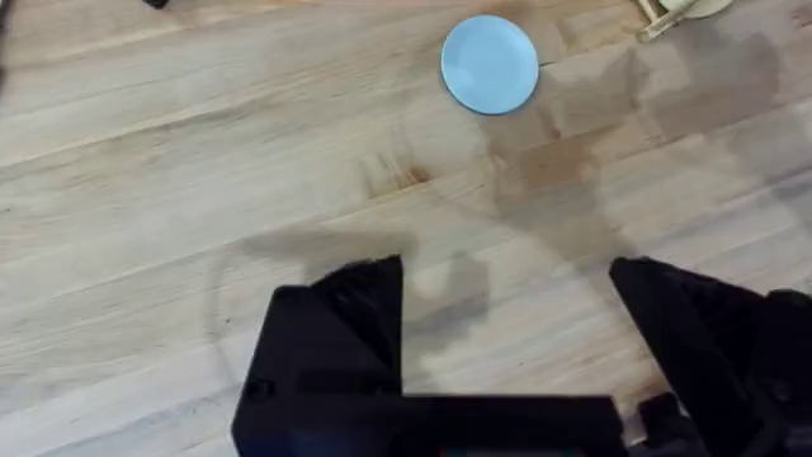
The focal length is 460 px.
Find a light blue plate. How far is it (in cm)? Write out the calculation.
Location: (489, 61)
Edges: (442, 64), (538, 64)
Size in pixels = 538 - 442 = 96 px
Real size: about 11.4 cm
Depth = focal length * real size / size in pixels = 460 * 11.4 / 96 = 54.6 cm
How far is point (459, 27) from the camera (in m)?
0.53
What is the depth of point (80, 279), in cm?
45.3
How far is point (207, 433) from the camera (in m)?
0.46
